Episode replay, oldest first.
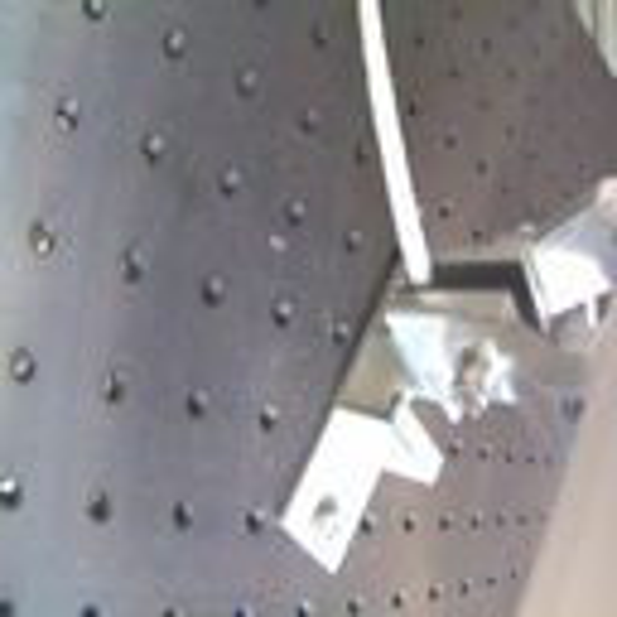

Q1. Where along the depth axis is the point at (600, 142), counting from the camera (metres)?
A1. Roughly 0.321 m.

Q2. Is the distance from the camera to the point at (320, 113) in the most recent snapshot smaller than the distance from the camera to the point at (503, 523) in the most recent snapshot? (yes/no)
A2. Yes.

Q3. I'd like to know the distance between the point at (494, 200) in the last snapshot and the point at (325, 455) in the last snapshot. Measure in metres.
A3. Roughly 0.129 m.

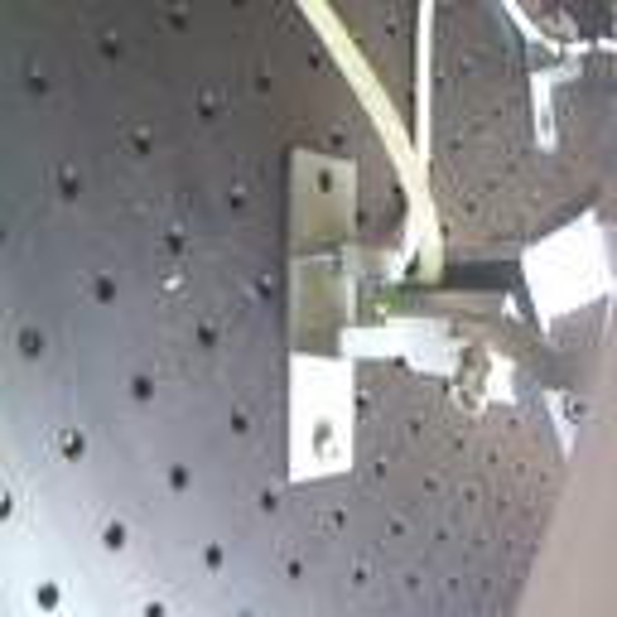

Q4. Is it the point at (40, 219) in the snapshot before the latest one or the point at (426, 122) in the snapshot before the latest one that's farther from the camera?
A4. The point at (426, 122) in the snapshot before the latest one.

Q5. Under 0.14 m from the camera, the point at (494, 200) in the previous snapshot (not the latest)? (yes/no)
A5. No.

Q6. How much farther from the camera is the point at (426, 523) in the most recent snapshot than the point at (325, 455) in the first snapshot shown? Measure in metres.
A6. 0.058 m.

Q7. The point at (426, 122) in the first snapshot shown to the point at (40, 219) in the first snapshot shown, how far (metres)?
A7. Roughly 0.148 m.

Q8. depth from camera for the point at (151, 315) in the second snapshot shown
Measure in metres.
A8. Roughly 0.147 m.

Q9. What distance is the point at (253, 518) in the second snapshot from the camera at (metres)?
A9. Roughly 0.167 m.

